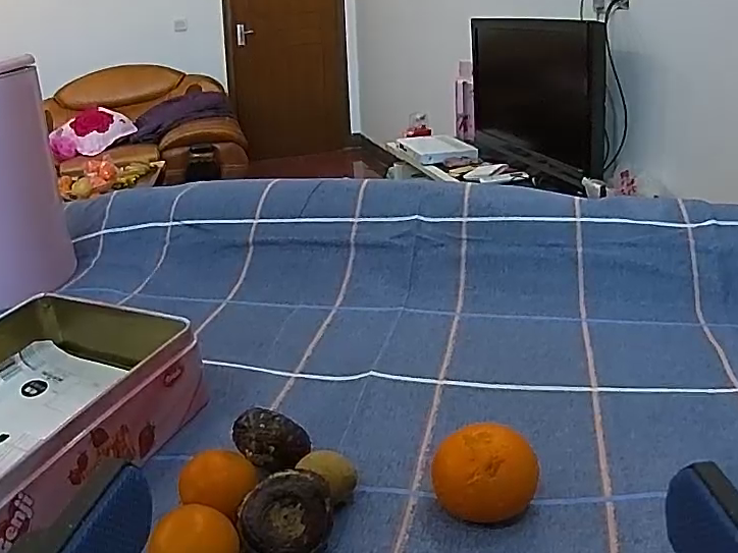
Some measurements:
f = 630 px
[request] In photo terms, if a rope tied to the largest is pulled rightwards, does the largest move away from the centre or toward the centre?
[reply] away from the centre
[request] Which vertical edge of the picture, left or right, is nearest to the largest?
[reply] right
